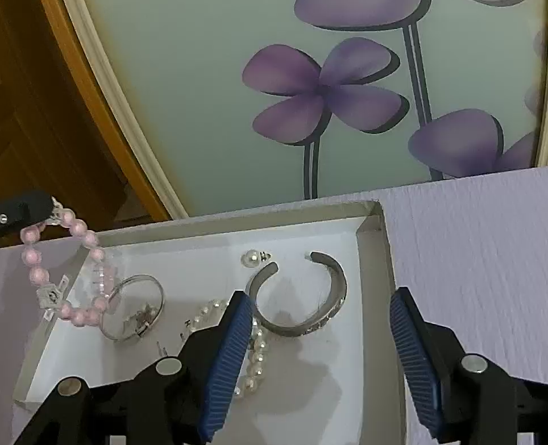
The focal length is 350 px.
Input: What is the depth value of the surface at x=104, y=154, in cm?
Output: ~190.2 centimetres
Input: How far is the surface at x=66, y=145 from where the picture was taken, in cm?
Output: ~157.3 centimetres
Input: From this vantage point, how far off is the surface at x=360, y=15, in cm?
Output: ~46.6 centimetres
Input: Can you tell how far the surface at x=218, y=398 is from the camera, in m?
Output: ~0.078 metres
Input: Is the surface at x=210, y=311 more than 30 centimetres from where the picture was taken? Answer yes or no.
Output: no
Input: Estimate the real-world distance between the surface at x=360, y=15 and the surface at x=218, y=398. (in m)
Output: ~0.553 metres
